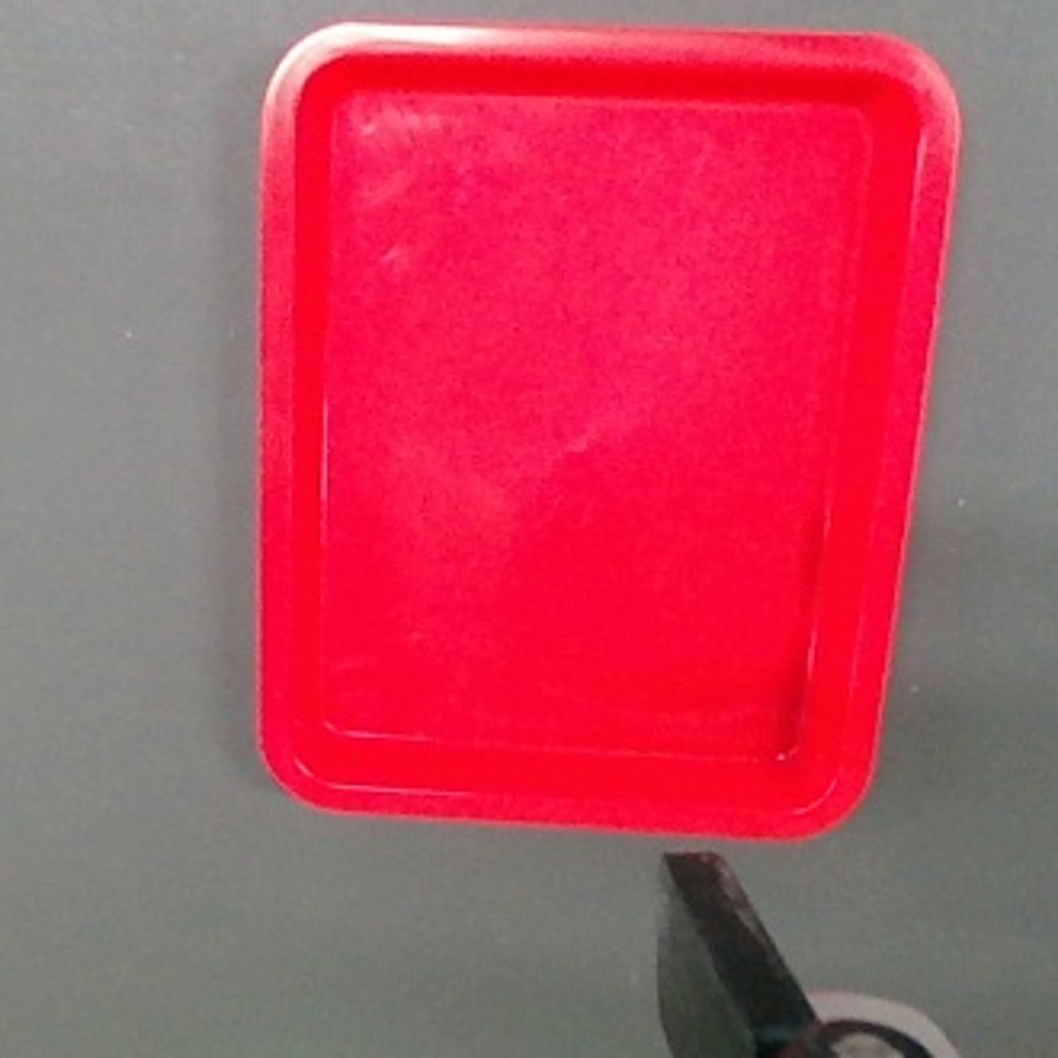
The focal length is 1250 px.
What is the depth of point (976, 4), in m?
0.48
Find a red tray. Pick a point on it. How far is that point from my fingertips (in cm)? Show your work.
Where the fingertips would meet: at (300, 938), depth ≈ 16.4 cm
Red tray: at (601, 280), depth ≈ 51.3 cm
Ahead = object depth − fingertip depth = 51.3 − 16.4 = 34.9 cm
Right of the fingertips ≈ 10.2 cm
Down from the fingertips ≈ -14.0 cm
Distance = √(ahead² + right² + down²) = √(34.9² + 10.2² + (-14.0)²) = 39.0 cm
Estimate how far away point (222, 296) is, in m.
0.53
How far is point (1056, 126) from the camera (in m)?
0.49
